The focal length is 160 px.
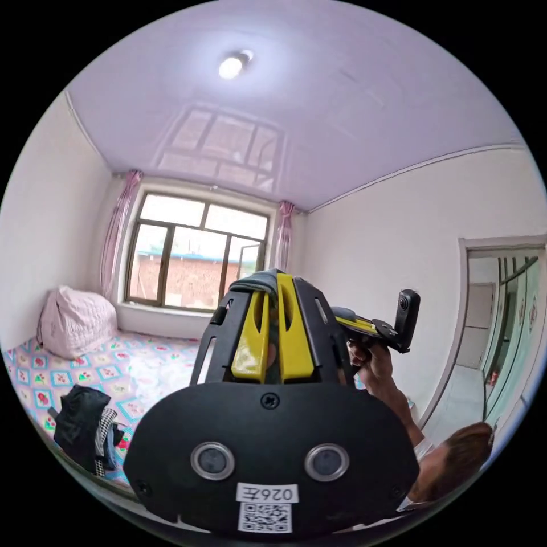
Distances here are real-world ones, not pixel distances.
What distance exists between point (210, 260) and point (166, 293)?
94.7 centimetres

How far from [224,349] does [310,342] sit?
0.042 meters

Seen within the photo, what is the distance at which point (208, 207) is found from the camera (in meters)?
2.513

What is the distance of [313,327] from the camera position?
0.081 m

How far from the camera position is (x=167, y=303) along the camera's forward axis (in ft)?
7.547

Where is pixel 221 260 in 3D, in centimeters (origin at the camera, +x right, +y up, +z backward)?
(-93.4, 32.5, -266.2)

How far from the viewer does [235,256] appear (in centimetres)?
275.5

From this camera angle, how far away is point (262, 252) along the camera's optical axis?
2.924m

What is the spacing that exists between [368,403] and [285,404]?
32 mm

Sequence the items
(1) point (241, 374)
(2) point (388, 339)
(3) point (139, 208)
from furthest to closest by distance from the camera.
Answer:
1. (3) point (139, 208)
2. (2) point (388, 339)
3. (1) point (241, 374)

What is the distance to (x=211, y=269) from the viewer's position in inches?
102.12

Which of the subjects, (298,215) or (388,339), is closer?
(388,339)

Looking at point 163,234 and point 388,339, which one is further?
point 163,234

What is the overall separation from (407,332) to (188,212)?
10.008 feet

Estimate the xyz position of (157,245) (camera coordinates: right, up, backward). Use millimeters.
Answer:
(-1987, 554, -2229)

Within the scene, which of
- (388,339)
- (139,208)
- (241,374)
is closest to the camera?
(241,374)

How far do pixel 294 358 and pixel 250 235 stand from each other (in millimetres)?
2929

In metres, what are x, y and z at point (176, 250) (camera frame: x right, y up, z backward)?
(-1.659, 0.477, -2.364)

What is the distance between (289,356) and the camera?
6.9cm

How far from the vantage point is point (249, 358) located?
68 millimetres

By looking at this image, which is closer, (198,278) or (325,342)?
(325,342)

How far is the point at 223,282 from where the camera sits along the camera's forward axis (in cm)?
267.4
